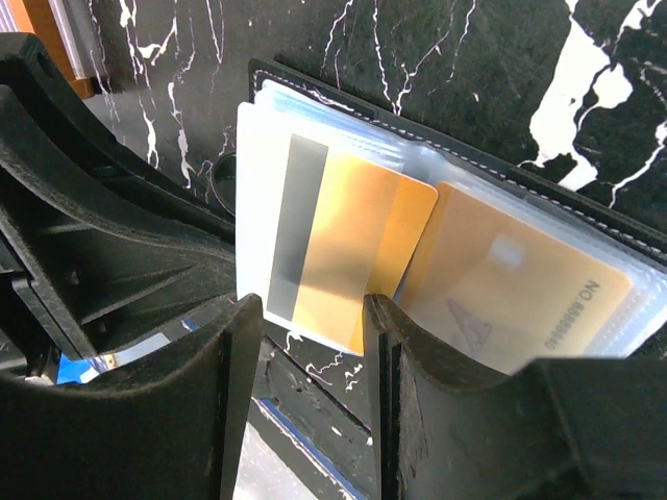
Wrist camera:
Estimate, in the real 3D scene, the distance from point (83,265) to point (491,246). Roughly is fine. Approx. 5 inches
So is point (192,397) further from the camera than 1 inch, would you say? Yes
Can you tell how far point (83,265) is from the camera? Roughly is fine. Approx. 6 inches
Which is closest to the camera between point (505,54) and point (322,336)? Point (505,54)
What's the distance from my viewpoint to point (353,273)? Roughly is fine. Approx. 6 inches
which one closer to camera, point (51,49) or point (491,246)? Point (491,246)
